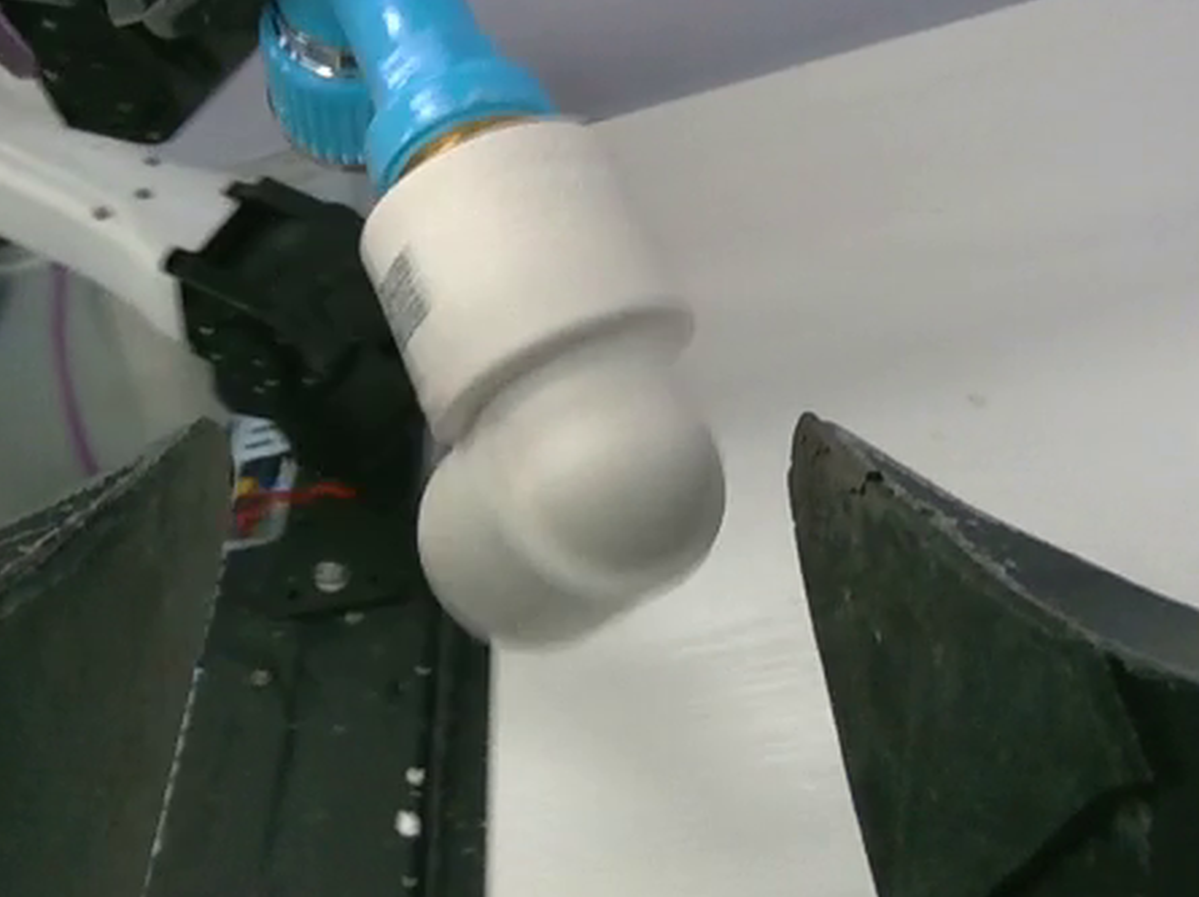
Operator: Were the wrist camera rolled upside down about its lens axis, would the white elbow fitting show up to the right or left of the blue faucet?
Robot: left
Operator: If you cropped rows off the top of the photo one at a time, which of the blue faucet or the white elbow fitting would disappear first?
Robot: the blue faucet
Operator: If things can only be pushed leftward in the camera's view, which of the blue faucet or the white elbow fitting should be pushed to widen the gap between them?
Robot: the blue faucet
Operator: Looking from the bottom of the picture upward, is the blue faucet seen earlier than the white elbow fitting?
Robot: no
